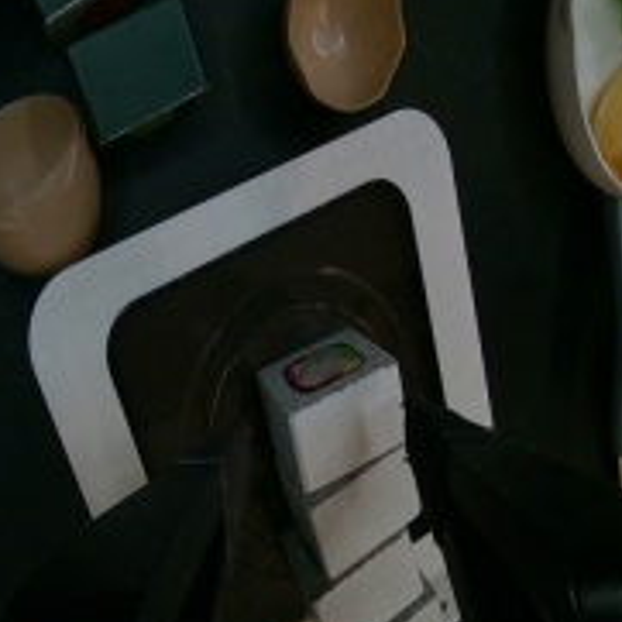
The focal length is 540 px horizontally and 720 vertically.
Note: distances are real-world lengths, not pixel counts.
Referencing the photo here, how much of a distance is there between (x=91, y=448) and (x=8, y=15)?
10.3 centimetres

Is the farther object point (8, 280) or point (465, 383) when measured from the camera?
point (465, 383)

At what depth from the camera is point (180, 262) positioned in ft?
0.545

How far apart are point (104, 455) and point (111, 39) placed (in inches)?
3.57

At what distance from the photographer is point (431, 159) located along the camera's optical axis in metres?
0.190

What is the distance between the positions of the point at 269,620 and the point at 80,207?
0.418 ft

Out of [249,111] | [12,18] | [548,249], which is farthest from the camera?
[548,249]

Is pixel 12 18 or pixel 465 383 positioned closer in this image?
pixel 12 18

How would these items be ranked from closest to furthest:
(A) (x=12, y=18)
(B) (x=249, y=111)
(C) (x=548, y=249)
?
1. (A) (x=12, y=18)
2. (B) (x=249, y=111)
3. (C) (x=548, y=249)

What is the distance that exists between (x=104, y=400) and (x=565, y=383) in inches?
8.65

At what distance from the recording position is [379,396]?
156 mm

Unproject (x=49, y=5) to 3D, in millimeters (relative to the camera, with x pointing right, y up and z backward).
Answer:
(-67, 59, -142)

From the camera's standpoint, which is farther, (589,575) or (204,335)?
(204,335)

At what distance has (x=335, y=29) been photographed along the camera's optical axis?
19.0 centimetres

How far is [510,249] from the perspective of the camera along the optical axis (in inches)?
9.77

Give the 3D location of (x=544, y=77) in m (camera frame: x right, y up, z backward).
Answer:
(0.105, 0.079, -0.244)

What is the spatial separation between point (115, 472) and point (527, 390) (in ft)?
0.634

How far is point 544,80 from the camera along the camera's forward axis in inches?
9.63

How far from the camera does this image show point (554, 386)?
0.880 ft

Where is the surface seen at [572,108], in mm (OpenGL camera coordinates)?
(108, 63, -224)

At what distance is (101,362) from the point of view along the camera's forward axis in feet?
0.529

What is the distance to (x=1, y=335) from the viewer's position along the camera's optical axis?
0.178 m
